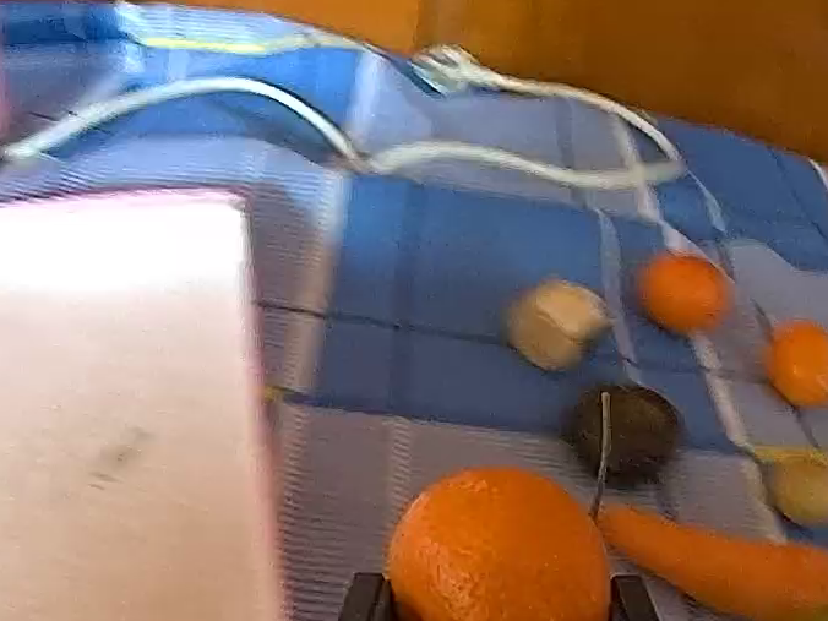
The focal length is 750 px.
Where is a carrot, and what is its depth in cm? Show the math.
Location: (761, 579)
Edges: (731, 614), (747, 539)
Apparent span = √((747 - 731)² + (614 - 539)²) = 77 px
Physical span ≈ 2.4 cm
Distance = focal length × physical span / apparent span = 750 × 2.4 / 77 = 23.4 cm
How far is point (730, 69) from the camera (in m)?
0.50
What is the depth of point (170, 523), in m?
0.20
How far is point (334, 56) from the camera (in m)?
0.44
